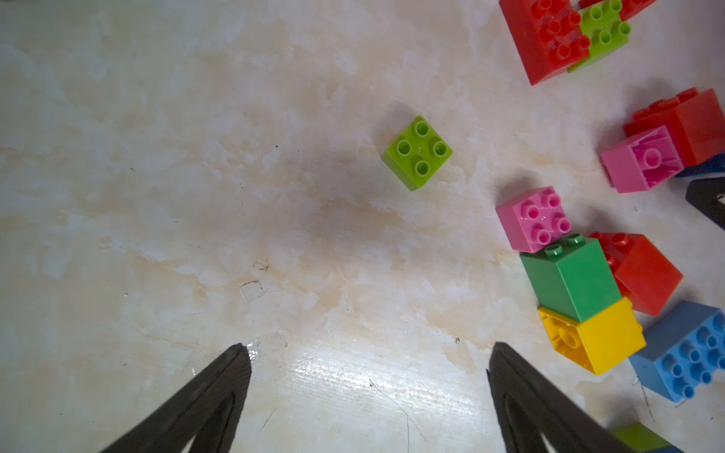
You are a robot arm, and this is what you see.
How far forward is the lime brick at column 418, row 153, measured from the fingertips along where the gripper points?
Looks like 9.4cm.

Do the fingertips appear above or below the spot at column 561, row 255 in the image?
In the image, the fingertips are below the spot at column 561, row 255.

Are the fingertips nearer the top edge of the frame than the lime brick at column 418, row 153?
No.

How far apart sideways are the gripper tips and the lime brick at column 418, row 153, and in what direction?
Something like 3.3cm to the right.

